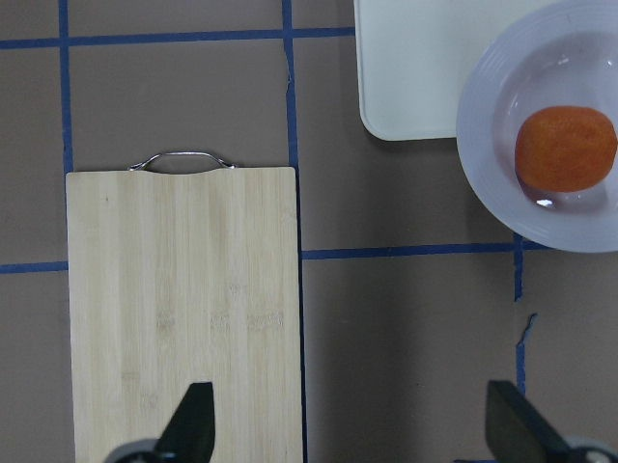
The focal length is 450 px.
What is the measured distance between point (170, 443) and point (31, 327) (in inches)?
18.08

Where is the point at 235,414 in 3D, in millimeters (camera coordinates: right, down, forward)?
(-86, 193, 473)

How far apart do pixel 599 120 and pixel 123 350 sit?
0.503m

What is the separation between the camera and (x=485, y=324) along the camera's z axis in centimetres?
48.4

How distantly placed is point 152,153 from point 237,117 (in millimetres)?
98

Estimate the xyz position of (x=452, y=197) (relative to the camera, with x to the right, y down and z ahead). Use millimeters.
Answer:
(144, -35, 480)

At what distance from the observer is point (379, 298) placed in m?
0.484

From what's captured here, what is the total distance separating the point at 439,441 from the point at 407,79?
39.1cm

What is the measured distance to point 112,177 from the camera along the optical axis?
1.548 ft

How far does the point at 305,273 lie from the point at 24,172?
31.7 centimetres

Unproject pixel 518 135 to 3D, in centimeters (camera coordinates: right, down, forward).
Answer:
(19.0, -9.0, 42.7)

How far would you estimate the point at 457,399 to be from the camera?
0.490 m

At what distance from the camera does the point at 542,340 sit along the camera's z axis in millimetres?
484

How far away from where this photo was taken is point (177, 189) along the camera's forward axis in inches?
18.57

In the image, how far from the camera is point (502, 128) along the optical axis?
0.440 metres

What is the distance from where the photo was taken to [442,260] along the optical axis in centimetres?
48.1

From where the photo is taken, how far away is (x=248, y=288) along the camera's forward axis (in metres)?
0.472

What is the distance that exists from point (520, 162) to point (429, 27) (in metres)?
0.170
